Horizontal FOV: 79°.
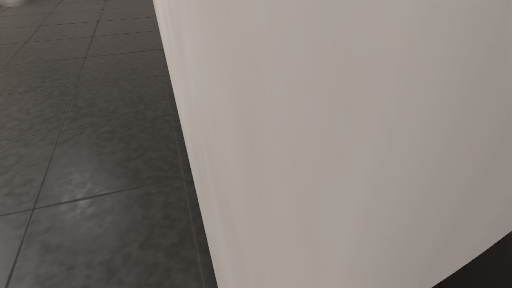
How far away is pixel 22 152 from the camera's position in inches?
64.19

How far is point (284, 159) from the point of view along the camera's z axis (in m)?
0.140

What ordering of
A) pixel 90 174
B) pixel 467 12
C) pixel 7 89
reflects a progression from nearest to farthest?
pixel 467 12
pixel 90 174
pixel 7 89

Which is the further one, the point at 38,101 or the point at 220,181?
the point at 38,101

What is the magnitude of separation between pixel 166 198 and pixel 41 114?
1.193m

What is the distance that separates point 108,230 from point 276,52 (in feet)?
4.255

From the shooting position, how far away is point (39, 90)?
7.281 ft

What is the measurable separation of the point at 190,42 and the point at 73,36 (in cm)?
345.8

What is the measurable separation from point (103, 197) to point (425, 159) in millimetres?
1499

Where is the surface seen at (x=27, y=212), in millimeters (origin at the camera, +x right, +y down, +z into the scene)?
(-950, 285, 1297)

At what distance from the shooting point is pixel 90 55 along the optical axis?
2.784 meters

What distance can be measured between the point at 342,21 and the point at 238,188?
0.213 meters

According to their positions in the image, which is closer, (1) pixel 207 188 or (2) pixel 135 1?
(1) pixel 207 188

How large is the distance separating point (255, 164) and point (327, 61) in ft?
0.379

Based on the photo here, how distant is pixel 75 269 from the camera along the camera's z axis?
108.5 cm

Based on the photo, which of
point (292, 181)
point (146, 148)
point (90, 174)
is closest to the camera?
point (292, 181)

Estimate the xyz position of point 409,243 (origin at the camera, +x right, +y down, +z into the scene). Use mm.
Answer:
(34, 22, 69)

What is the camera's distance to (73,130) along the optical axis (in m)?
1.798

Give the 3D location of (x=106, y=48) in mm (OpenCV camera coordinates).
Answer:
(-1405, -898, 2932)

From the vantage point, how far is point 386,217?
75 mm

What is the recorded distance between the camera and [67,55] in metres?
2.786

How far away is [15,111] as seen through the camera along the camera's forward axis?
1.978m

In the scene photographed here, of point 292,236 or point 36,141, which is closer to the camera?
point 292,236
